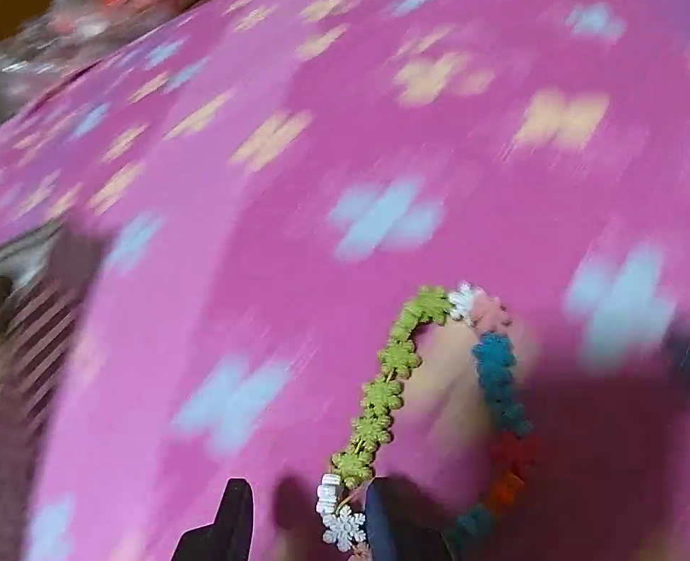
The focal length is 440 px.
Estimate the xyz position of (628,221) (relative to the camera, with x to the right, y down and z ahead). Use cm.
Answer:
(10.4, -2.8, 13.8)

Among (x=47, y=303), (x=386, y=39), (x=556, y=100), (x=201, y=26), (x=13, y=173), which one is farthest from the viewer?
(x=13, y=173)

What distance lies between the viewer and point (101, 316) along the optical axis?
0.219m

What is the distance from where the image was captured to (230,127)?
265 millimetres

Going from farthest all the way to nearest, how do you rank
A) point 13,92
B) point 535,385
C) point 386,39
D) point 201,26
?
point 13,92
point 201,26
point 386,39
point 535,385

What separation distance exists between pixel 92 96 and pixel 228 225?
0.444 meters

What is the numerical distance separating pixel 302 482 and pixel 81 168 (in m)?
0.363

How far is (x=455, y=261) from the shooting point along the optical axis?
155mm

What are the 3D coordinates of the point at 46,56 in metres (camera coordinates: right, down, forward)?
(-0.544, -0.481, 0.639)

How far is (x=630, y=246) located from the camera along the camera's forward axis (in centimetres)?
13.3

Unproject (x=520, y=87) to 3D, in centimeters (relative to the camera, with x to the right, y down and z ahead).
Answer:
(8.7, -9.9, 19.3)

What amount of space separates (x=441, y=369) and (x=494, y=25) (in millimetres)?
222

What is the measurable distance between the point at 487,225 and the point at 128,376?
0.169 metres

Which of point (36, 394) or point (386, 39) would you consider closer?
point (36, 394)

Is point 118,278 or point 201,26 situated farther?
point 201,26

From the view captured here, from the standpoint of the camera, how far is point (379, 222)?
177mm

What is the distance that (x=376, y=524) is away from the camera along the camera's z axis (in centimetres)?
9.6

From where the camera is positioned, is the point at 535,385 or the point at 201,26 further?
the point at 201,26

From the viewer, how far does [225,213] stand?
8.56 inches

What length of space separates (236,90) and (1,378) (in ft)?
0.789

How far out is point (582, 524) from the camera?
0.096 m

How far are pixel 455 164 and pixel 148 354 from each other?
160 mm

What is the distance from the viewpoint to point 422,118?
20.2cm
